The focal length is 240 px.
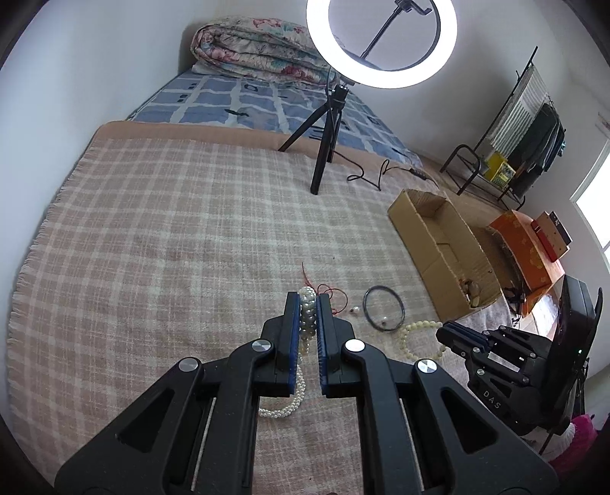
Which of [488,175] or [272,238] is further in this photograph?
[488,175]

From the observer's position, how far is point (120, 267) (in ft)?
0.70

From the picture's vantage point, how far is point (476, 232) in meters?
1.38

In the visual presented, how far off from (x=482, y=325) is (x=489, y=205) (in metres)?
2.41

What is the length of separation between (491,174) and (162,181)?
2.48 meters

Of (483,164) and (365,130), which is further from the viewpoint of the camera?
(483,164)

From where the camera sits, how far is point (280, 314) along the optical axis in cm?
25.8

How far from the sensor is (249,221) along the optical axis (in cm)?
32.6

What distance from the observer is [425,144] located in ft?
6.13

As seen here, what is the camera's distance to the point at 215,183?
0.35m

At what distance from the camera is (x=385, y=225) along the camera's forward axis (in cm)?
43.0

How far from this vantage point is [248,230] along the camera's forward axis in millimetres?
316

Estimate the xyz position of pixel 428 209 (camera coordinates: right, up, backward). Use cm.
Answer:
(28.0, 7.1, -48.5)

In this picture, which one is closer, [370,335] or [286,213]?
[370,335]

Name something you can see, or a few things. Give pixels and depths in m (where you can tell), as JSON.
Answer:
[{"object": "folded quilt", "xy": [259, 53], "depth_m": 0.779}, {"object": "white pearl necklace", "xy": [308, 316]}, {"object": "bracelet", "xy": [418, 331]}]

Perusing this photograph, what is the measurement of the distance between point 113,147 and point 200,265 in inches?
13.25

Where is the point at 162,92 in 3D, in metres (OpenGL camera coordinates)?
(-0.500, 0.516, -0.583)

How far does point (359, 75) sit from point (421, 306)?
387 millimetres
